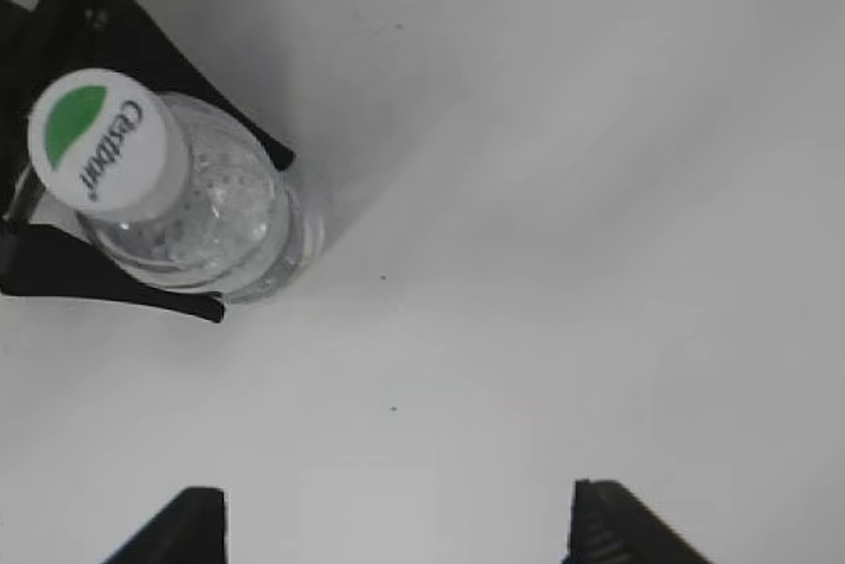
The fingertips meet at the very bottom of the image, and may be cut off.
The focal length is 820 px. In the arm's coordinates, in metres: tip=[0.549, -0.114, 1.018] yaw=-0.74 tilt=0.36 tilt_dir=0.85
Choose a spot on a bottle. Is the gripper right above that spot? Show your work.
Bottle: at (174, 189)
Spot straight below the gripper: (397, 394)
Offset right in the image ≈ -0.052 m
Offset up in the image ≈ 0.065 m
Image right, in the arm's axes = (cos(yaw), sin(yaw)) = (cos(-0.74), sin(-0.74)) = (0.738, -0.674)
Image up, in the arm's axes = (-sin(yaw), cos(yaw)) = (0.674, 0.738)
Move = offset right × image right + offset up × image up = -0.052 × (0.738, -0.674) + 0.065 × (0.674, 0.738) = (0.005, 0.083) m
Goal = tip + move = (0.549, -0.114) + (0.005, 0.083) = (0.554, -0.031) m
Length of the move = √(0.005² + 0.083²) = 0.083 m
Lined up (within 0.02 m)? 0.083 ≥ 0.02, so no
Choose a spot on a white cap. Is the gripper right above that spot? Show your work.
White cap: at (110, 152)
Spot straight below the gripper: (397, 394)
Offset right in the image ≈ -0.063 m
Offset up in the image ≈ 0.070 m
Image right, in the arm's axes = (cos(yaw), sin(yaw)) = (cos(-0.74), sin(-0.74)) = (0.738, -0.674)
Image up, in the arm's axes = (-sin(yaw), cos(yaw)) = (0.674, 0.738)
Move = offset right × image right + offset up × image up = -0.063 × (0.738, -0.674) + 0.070 × (0.674, 0.738) = (0.001, 0.094) m
Goal = tip + move = (0.549, -0.114) + (0.001, 0.094) = (0.550, -0.020) m
Length of the move = √(0.001² + 0.094²) = 0.094 m
Lined up (within 0.02 m)? 0.094 ≥ 0.02, so no
